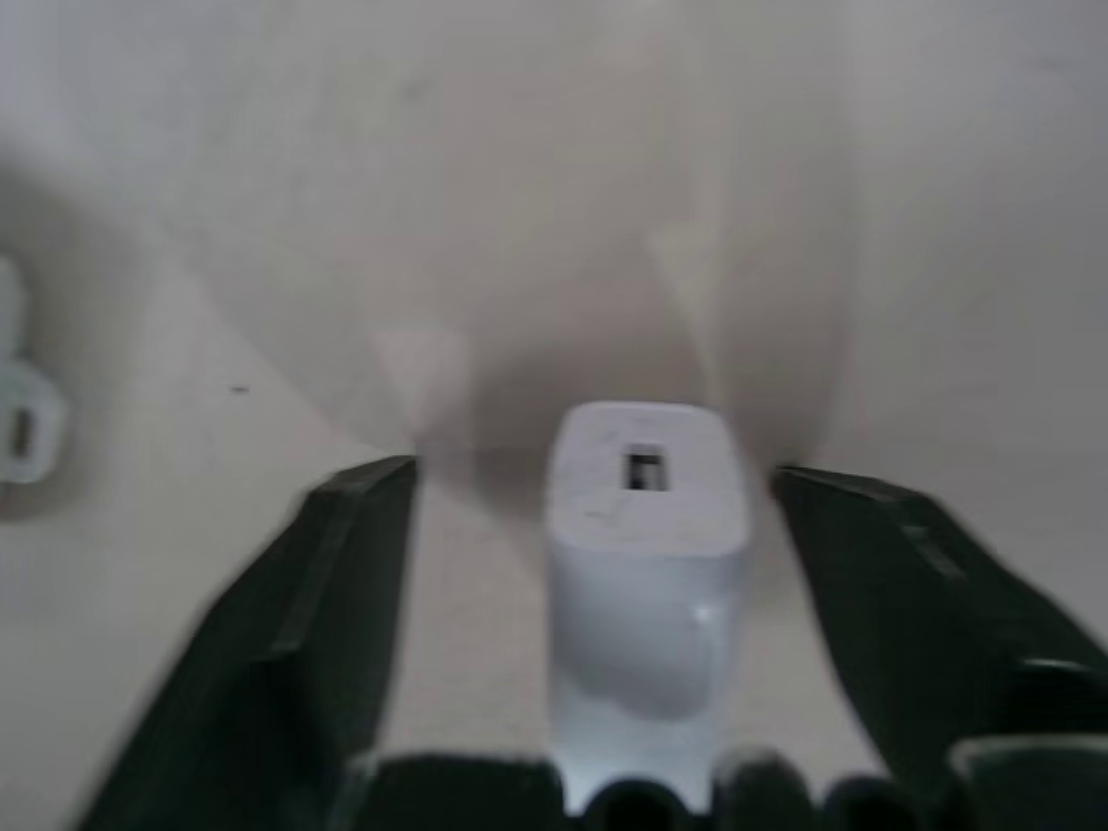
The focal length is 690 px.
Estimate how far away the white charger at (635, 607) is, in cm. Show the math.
True size ≈ 2.2 cm
Edges: (549, 607), (738, 607)
Apparent size = 738 − 549 = 189 px
Depth = focal length × true size ÷ apparent size = 690 × 2.2 ÷ 189 = 8.0 cm
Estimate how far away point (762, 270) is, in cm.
9.6
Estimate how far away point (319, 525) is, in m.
0.074
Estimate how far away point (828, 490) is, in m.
0.092
